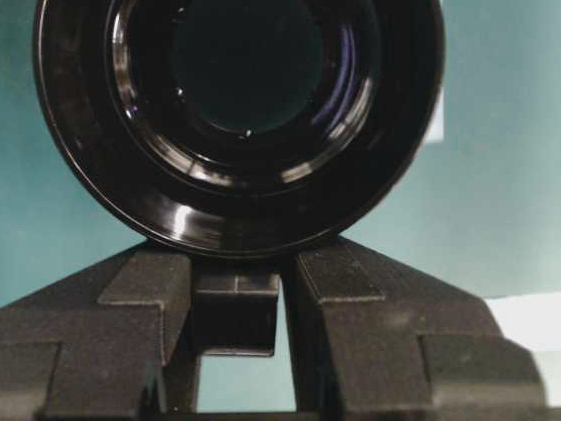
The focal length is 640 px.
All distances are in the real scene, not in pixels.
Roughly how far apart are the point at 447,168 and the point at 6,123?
132 mm

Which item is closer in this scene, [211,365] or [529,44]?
[529,44]

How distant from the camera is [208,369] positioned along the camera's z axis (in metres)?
0.21

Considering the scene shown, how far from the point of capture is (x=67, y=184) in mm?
192

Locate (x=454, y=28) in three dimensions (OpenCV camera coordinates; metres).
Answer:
(0.049, -0.051, 0.179)

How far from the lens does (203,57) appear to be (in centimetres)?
17.7

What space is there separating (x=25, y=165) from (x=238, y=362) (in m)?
0.09

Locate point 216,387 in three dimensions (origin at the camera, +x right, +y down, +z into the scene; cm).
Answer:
(-2.1, 5.7, 20.7)

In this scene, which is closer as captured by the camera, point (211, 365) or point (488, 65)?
point (488, 65)

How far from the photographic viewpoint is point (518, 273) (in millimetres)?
195

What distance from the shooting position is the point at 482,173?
7.41 inches

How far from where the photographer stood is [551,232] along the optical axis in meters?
0.19

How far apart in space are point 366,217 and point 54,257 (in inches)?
3.86

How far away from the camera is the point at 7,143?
0.623 feet

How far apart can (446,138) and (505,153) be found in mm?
18

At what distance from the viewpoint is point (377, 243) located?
19.4 cm

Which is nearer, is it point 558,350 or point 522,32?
point 522,32

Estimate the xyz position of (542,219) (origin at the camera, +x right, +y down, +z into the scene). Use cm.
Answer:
(7.7, 0.3, 19.1)

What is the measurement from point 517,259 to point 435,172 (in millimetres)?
37

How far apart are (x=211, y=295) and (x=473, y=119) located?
0.10m

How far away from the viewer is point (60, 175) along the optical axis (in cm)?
19.2
